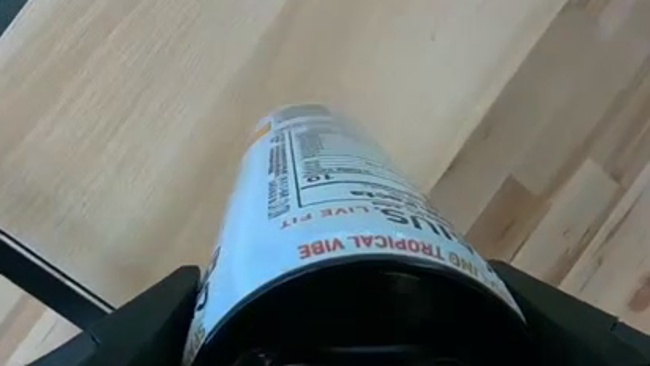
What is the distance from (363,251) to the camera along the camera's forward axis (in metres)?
0.071

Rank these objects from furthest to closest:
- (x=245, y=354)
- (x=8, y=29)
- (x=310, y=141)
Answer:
1. (x=8, y=29)
2. (x=310, y=141)
3. (x=245, y=354)

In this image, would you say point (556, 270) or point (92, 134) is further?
point (556, 270)

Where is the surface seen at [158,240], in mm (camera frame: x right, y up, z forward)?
(-75, -26, 224)

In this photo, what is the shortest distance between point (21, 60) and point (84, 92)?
0.098 ft

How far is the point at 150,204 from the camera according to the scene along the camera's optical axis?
0.224 metres

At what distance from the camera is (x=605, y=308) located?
0.427m

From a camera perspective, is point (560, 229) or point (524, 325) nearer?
point (524, 325)

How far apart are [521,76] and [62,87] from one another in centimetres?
33.3

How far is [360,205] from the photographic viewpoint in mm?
86

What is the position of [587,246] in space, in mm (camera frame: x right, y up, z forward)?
(209, -52, 424)

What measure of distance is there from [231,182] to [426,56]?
108 millimetres

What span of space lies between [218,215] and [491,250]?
0.257 m

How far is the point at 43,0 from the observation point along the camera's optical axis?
21.5cm

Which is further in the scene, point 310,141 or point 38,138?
point 38,138

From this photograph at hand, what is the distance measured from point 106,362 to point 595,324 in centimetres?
7.0

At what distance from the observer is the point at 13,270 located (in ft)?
0.602

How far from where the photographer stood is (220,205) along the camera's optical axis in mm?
229

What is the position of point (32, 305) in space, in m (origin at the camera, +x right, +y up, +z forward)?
(-0.213, -0.089, 0.352)

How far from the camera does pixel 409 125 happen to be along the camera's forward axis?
9.60 inches

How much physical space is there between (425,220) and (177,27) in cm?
17.8

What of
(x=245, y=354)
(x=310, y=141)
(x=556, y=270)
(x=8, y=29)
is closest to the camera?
(x=245, y=354)

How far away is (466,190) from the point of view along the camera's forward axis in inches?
16.00
